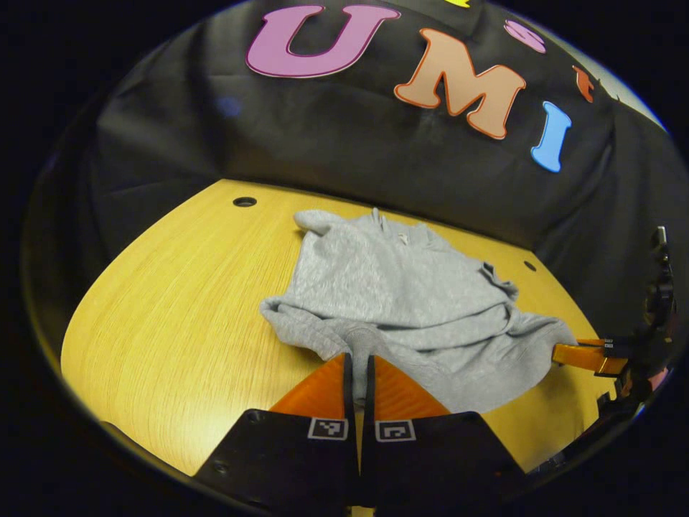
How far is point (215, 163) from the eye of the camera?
469 millimetres

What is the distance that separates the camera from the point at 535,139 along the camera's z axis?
38.3 centimetres

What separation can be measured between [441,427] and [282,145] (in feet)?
1.831

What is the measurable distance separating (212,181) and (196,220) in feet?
0.704

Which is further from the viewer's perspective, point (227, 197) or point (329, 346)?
point (227, 197)

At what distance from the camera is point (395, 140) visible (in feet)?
1.430

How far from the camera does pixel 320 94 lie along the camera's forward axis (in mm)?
363

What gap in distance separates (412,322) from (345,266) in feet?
0.346

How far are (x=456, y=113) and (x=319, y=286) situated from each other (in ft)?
1.670

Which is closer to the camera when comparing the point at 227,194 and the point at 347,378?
the point at 347,378

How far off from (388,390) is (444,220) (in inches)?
22.51

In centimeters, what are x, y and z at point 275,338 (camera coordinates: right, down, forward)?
(-7.1, 9.2, 21.5)

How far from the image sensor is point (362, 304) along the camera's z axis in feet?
0.760

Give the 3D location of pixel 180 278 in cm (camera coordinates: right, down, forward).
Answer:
(-21.7, 2.7, 24.6)

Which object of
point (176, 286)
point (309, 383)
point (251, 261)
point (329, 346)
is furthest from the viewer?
point (251, 261)

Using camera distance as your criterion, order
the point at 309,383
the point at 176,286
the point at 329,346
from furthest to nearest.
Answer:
the point at 176,286 → the point at 329,346 → the point at 309,383

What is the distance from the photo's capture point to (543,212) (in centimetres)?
53.1

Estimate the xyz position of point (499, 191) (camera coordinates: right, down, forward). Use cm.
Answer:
(42.0, -21.4, 50.1)

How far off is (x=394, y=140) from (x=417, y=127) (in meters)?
0.064

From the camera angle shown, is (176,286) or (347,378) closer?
(347,378)

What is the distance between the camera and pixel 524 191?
1.615ft

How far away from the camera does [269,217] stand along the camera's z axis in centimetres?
41.8

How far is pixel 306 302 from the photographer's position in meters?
0.222
